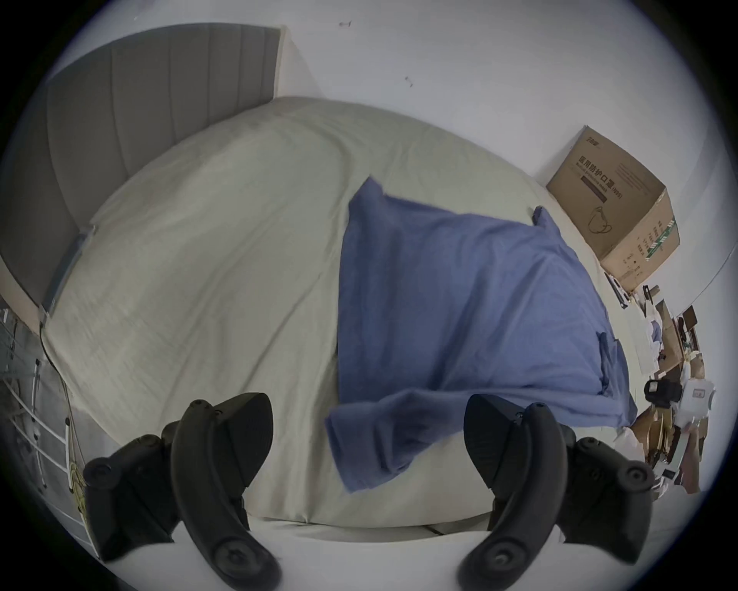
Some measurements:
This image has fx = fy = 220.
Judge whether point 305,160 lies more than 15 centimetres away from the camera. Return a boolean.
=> True
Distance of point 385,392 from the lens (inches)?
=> ~6.3 inches.
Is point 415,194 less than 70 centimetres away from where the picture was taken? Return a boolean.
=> True
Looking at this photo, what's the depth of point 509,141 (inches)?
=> ~30.0 inches.
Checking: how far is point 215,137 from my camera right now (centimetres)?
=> ~33.9 centimetres.
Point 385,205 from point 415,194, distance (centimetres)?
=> ~8.2 centimetres.
